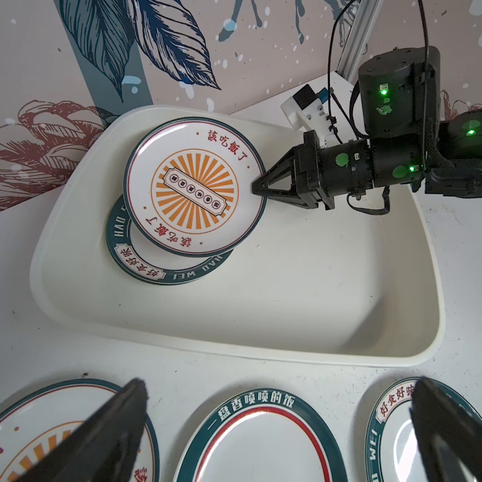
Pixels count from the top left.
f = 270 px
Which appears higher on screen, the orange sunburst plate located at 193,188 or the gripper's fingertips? the orange sunburst plate located at 193,188
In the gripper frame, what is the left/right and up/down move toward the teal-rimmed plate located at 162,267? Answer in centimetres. left 15.1 centimetres and down 11.1 centimetres
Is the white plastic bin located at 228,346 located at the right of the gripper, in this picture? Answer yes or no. no
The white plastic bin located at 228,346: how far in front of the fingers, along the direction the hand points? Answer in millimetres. about 127 millimetres
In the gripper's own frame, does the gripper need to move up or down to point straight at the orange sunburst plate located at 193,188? down
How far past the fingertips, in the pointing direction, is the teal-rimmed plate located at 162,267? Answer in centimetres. about 24.7 centimetres
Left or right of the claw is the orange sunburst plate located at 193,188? left
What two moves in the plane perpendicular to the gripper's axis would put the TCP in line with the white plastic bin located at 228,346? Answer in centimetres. left 4.5 centimetres and down 11.8 centimetres
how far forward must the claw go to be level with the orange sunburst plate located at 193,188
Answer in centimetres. about 30.7 centimetres
